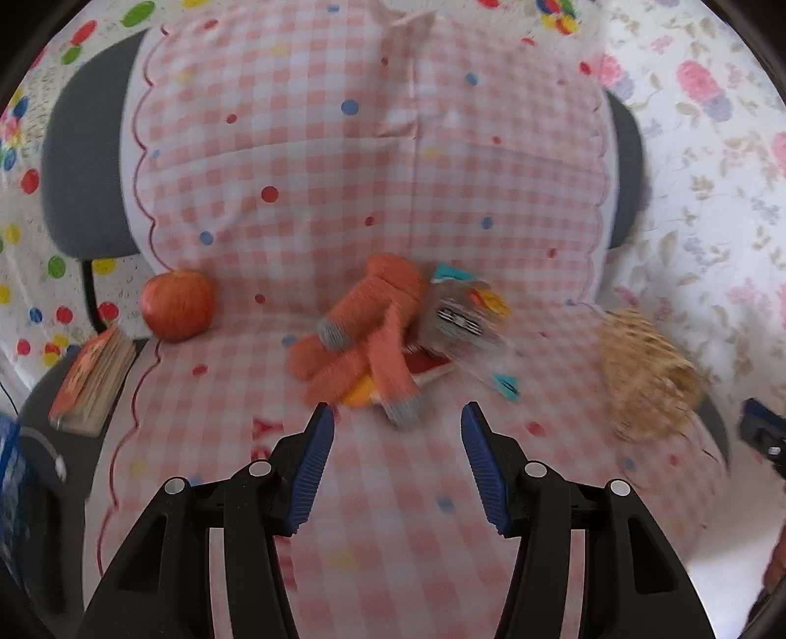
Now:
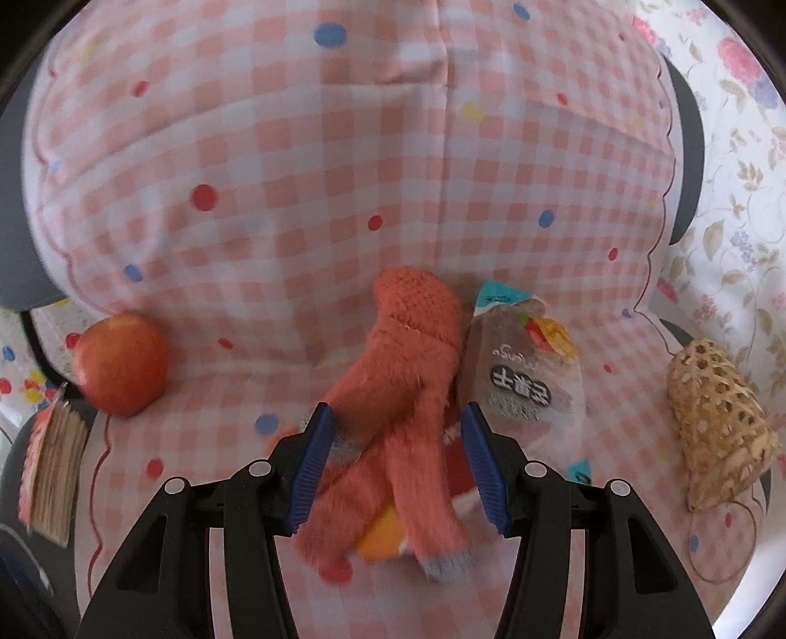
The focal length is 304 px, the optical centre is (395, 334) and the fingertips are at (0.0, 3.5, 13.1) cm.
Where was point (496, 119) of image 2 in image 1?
[447, 157]
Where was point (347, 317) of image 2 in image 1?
[347, 283]
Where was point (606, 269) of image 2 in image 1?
[546, 264]
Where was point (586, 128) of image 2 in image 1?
[517, 157]
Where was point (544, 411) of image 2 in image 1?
[477, 339]
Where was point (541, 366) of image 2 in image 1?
[476, 314]
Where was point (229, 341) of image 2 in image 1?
[264, 296]
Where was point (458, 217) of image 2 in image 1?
[423, 219]
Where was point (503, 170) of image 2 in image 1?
[452, 190]
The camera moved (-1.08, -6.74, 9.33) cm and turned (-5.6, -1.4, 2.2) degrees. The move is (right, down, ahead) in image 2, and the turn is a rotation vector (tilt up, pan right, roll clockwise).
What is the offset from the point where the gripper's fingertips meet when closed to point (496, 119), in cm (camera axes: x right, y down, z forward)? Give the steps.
Match in image 1: (447, 157)
Lens distortion: too large to triangulate
Depth ≈ 13.6 cm
Right of the camera ≈ 5.9 cm
Down from the camera ≈ -12.5 cm
Offset = (right, down, depth) - fingertips = (5.9, -12.5, 13.6) - (0.0, 3.5, 13.1) = (5.9, -16.0, 0.5) cm
Between the fingers? no
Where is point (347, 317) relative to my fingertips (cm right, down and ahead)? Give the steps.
Match in image 1: (347, 283)
Lens distortion: small
With the camera's turn undone = (347, 283) rotated by (5.6, 1.4, -2.2) degrees = (351, 254)
Parallax in y = 254 - 317 = -63 px
Pixels from centre = 254 - 334 = -80 px
Depth = (focal length · move down - pixels from centre · move ahead) / parallax = (304 · (-6.74) - (-80) · 9.33) / (-63) = (-2048.96 - (-746.4)) / (-63) = -1302.56 / (-63) = 20.7 cm
Right of the camera = (x - centre x) · depth / focal length = (347 - 395) · 20.7 / 304 = -3.3 cm
Down from the camera = (y - centre y) · depth / focal length = (317 - 334) · 20.7 / 304 = -1.2 cm
Offset = (right, down, depth) - fingertips = (-3.3, -1.2, 20.7) - (0.0, 3.5, 13.1) = (-3.3, -4.7, 7.6) cm
Between the fingers? no
